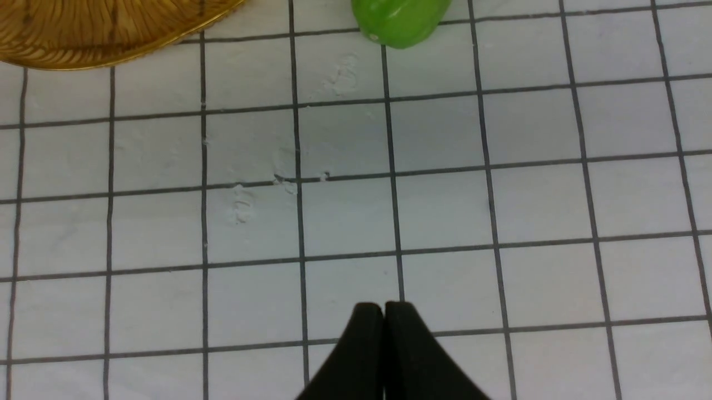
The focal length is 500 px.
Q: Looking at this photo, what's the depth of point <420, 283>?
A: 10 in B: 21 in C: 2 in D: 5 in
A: A: 10 in
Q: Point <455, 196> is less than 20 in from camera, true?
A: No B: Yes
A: B: Yes
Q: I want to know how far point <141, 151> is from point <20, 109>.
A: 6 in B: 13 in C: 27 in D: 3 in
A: D: 3 in
